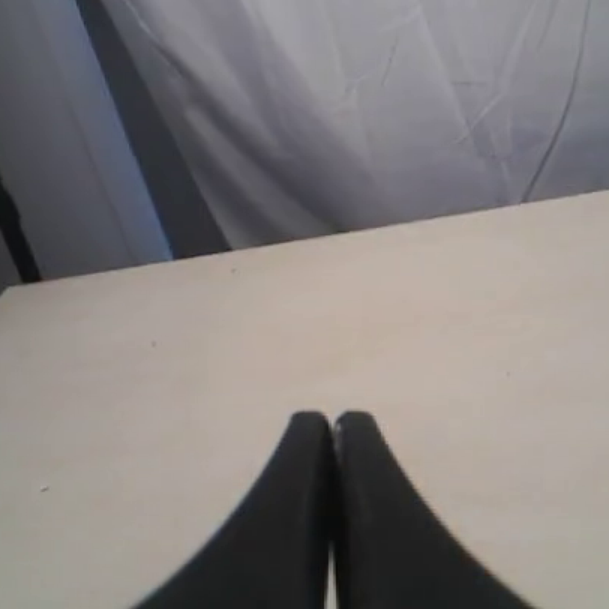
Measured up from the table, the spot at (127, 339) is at 0 inches.
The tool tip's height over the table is 8 inches.
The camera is 12 inches above the table.
